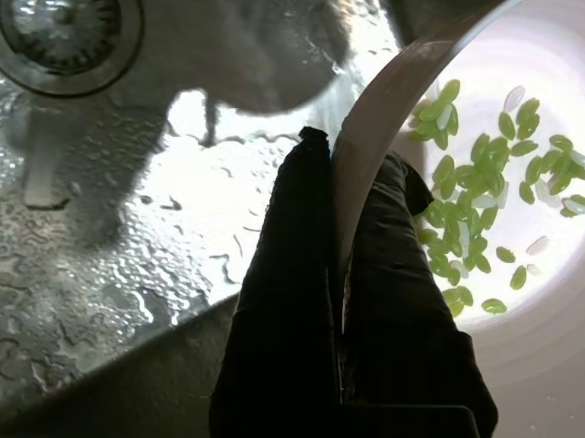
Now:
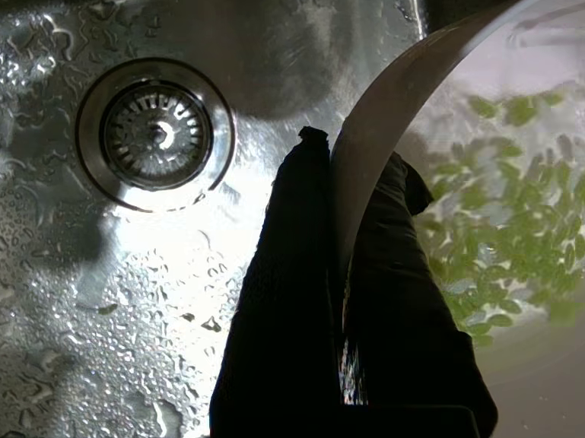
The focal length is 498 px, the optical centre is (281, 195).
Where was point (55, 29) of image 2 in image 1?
out of view
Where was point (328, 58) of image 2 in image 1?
out of view
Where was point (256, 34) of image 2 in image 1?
out of view
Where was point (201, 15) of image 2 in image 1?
out of view
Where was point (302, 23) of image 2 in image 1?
out of view
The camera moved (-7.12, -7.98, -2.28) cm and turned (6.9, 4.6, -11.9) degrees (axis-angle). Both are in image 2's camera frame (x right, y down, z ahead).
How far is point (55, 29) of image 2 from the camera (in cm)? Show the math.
In image 1: out of view, so can't triangulate
Estimated depth ~ 33.4 cm
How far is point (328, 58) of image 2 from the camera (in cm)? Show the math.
In image 1: out of view, so can't triangulate
Estimated depth ~ 39.0 cm
